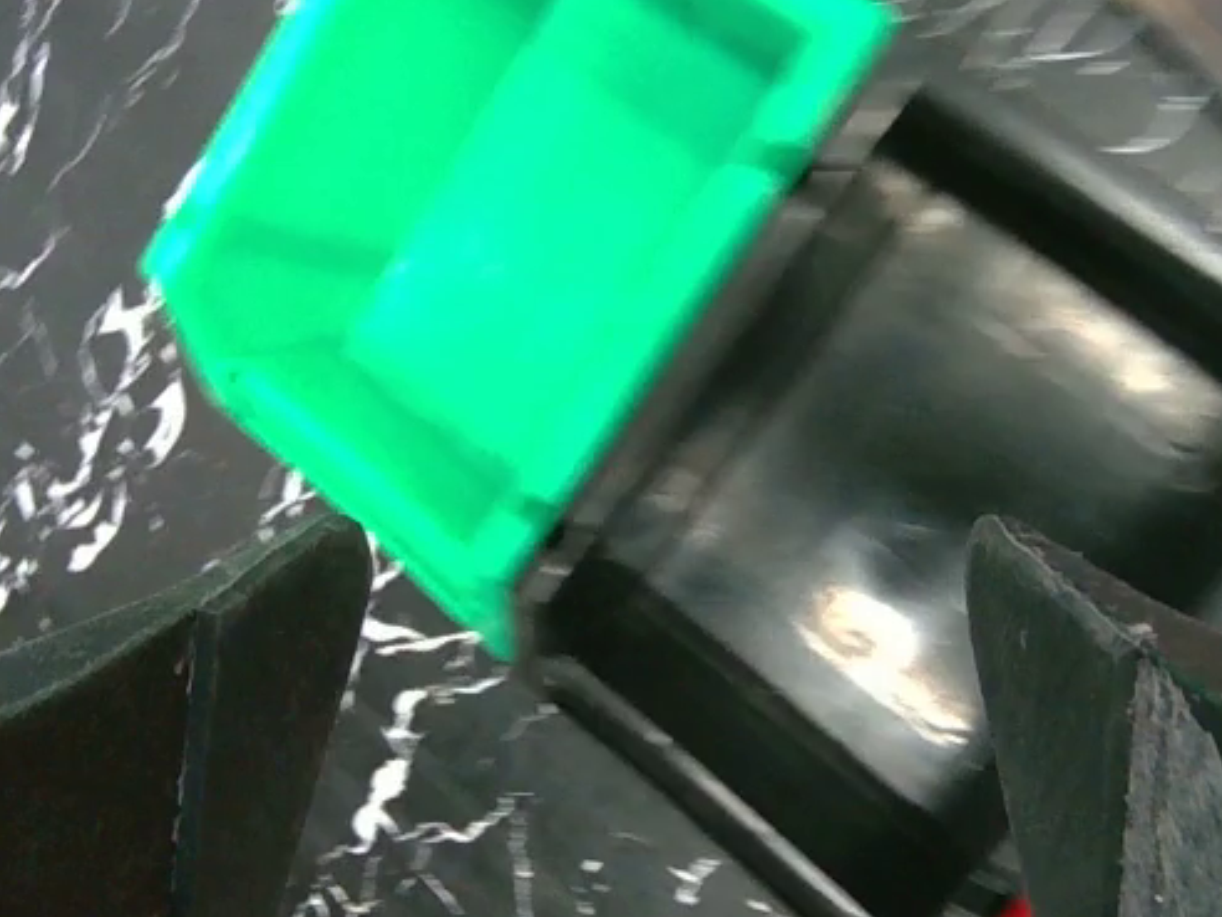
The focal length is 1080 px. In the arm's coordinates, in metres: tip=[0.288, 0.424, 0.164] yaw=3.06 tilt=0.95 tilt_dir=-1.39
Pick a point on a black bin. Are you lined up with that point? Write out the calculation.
Black bin: at (952, 456)
Going straight down, the gripper lands at: (863, 495)
Gap right in the image ≈ 0.023 m
Gap up in the image ≈ 0.010 m
Image right, in the arm's axes = (cos(yaw), sin(yaw)) = (cos(3.06), sin(3.06)) = (-0.997, 0.082)
Image up, in the arm's axes = (-sin(yaw), cos(yaw)) = (-0.082, -0.997)
Move = gap right × image right + gap up × image up = 0.023 × (-0.997, 0.082) + 0.010 × (-0.082, -0.997) = (-0.024, -0.008) m
Goal = tip + move = (0.288, 0.424) + (-0.024, -0.008) = (0.264, 0.416) m
Distance to move = √((-0.024)² + (-0.008)²) = 0.025 m
Lined up (within 0.02 m)? 0.025 ≥ 0.02, so no
